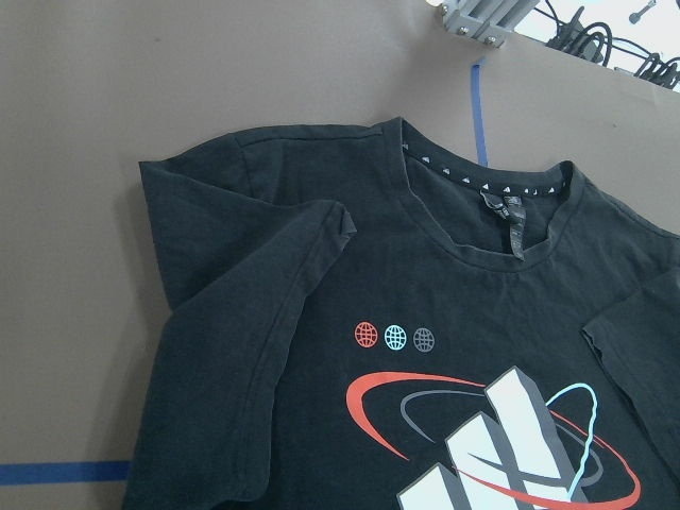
Which is nearer in depth, the point at (327, 477) or the point at (506, 451)?
=> point at (327, 477)
What's the z-distance of the point at (162, 228) from the camera (m)? Leave out the unit.
=> 0.305
Which of the point at (227, 326) or the point at (385, 58) is the shorter distance from the camera?
=> point at (227, 326)
Estimate the camera's range to the point at (114, 73). In m, please. Leave out the unit.
=> 0.335
Depth estimate for the point at (32, 327), please. In m, please. Leave out the unit.
=> 0.273
How far apart, point to point, are the point at (162, 228) and the point at (385, 58) (m)? Leave out the unit.
=> 0.252
How far apart, point to point, are the point at (32, 327) and the point at (227, 326) (m)? Leave out the unit.
=> 0.106
